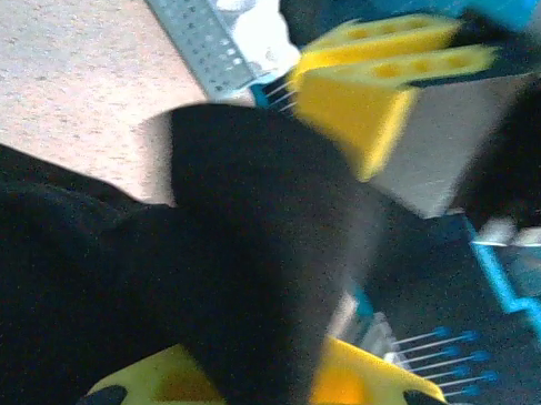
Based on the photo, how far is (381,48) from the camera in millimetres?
164

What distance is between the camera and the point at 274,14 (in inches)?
23.83

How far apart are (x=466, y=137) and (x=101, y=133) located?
14.13 inches

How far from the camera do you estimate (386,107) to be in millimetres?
136

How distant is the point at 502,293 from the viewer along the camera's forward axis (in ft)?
2.258

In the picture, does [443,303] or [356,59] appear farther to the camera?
[443,303]

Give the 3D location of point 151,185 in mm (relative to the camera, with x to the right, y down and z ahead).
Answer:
(-123, -17, 445)

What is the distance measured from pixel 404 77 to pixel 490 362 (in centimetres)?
72.1

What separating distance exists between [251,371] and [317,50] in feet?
0.423

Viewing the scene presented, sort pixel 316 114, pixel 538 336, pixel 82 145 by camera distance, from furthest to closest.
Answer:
pixel 538 336
pixel 82 145
pixel 316 114

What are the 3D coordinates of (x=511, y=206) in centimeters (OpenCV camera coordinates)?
(8.8, 0.2, 16.1)

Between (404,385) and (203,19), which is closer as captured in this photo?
(404,385)

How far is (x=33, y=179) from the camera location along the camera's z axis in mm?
321

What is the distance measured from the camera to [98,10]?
19.02 inches

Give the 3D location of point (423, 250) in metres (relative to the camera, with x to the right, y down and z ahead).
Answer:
(0.254, 0.079, 0.728)

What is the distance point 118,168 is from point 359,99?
0.329 meters

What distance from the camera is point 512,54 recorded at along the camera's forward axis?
0.483ft

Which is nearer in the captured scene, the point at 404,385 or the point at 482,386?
the point at 404,385

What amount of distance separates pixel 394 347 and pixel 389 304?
0.080 metres

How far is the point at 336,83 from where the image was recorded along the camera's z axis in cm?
14.2

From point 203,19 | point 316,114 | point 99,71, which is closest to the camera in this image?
point 316,114

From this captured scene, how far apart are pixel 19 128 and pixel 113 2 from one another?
252 mm

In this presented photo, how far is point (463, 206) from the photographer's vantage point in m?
0.168
